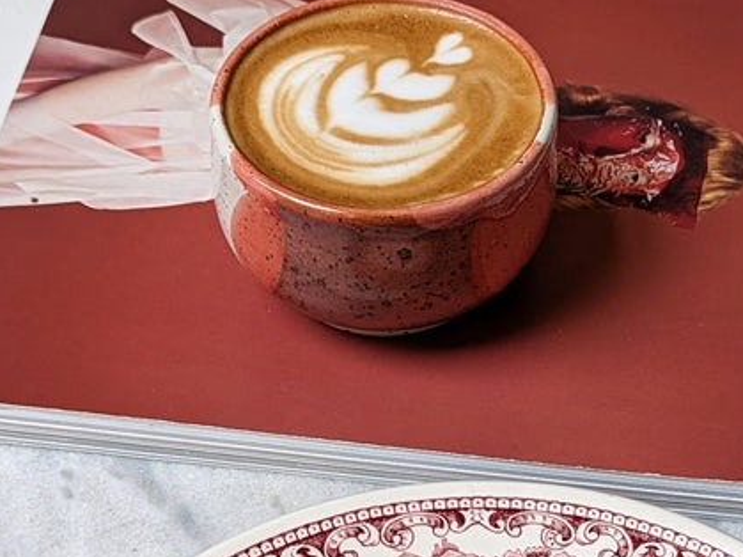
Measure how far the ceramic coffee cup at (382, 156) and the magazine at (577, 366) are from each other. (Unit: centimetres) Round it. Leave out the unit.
7
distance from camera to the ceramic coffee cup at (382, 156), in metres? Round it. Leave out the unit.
0.76
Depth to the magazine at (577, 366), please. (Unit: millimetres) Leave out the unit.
768
